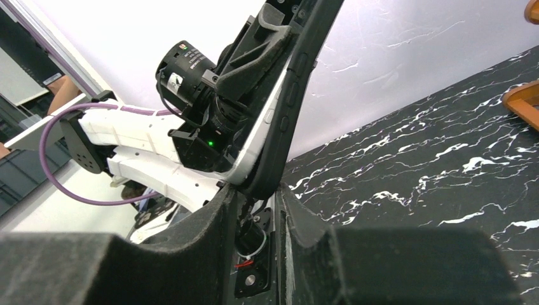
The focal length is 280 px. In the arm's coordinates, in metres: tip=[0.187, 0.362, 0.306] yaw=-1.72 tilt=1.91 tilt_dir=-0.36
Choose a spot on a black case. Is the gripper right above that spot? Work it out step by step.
Black case: at (299, 76)
Going straight down, the gripper lands: below the image
Error right in the image ≈ 0.047 m
Error up in the image ≈ 0.003 m
Image right, in the arm's axes = (cos(yaw), sin(yaw)) = (cos(-1.72), sin(-1.72)) = (-0.149, -0.989)
Image up, in the arm's axes = (-sin(yaw), cos(yaw)) = (0.989, -0.149)
Move = error right × image right + error up × image up = 0.047 × (-0.149, -0.989) + 0.003 × (0.989, -0.149) = (-0.004, -0.047) m
Target = tip + move = (0.187, 0.362) + (-0.004, -0.047) = (0.183, 0.315) m
Distance to move = √((-0.004)² + (-0.047)²) = 0.047 m
Lined up (within 0.02 m)? 0.047 ≥ 0.02, so no
